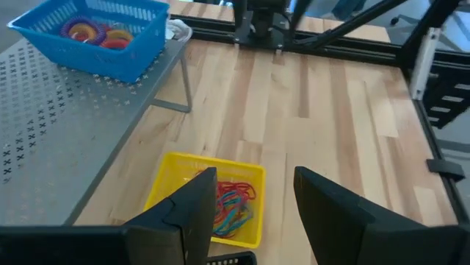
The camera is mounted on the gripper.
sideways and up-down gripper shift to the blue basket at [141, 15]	left 0.143 m and up 0.099 m
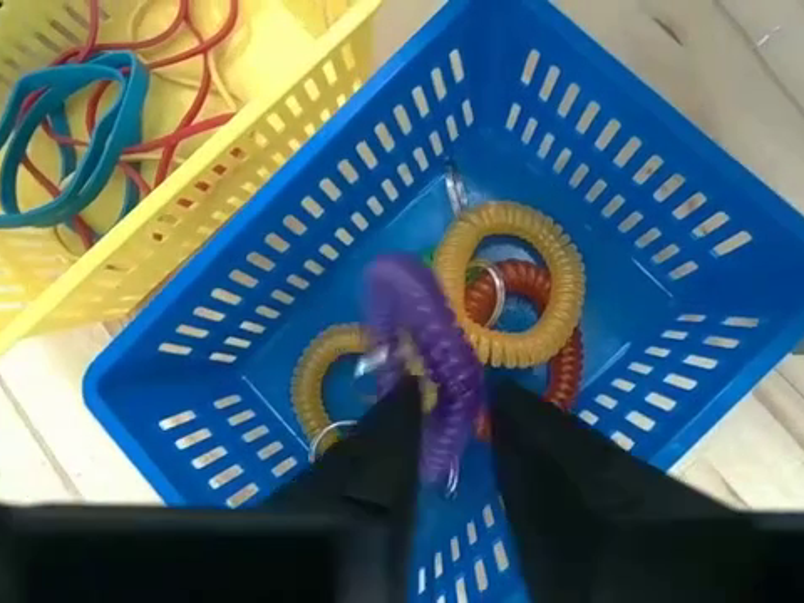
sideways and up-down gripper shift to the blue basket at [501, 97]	right 0.018 m and up 0.056 m
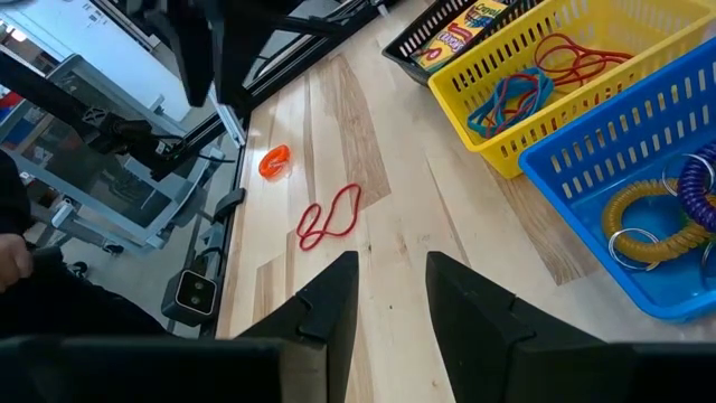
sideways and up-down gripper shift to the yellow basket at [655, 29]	right 0.190 m and up 0.080 m
